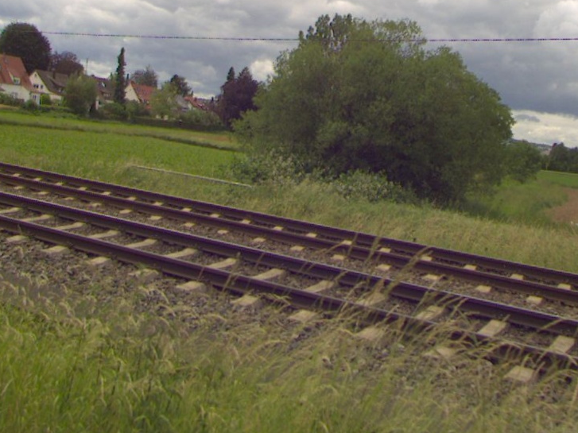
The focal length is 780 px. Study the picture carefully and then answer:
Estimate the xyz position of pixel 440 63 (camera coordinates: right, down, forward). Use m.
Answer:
(6.45, -6.27, 32.98)

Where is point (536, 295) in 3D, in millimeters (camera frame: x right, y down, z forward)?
(2958, 898, 9455)

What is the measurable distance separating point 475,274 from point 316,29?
1407 inches

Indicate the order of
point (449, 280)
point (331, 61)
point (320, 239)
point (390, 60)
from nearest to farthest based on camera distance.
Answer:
point (449, 280)
point (320, 239)
point (390, 60)
point (331, 61)

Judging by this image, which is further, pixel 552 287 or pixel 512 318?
pixel 552 287

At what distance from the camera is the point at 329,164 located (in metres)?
35.6

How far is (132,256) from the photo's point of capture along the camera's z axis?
28.0 feet

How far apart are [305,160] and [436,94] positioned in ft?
21.5

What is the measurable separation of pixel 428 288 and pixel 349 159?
27473 millimetres

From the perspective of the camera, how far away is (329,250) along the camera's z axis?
35.9ft

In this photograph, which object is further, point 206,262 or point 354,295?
point 206,262

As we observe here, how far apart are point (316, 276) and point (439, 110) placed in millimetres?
28215

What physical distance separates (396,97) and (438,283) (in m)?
24.8

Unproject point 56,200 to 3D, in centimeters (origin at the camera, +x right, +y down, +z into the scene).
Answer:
(-376, -26, 1273)

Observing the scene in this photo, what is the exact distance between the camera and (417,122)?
35.5 m

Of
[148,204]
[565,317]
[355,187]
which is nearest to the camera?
[565,317]

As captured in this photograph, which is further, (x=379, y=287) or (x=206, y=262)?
(x=206, y=262)

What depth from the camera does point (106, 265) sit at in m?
8.36

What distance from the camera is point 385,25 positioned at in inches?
1505

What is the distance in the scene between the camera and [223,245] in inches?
385

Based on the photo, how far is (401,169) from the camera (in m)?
39.1

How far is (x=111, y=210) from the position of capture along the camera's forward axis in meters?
12.6

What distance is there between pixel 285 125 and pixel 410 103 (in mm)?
6330
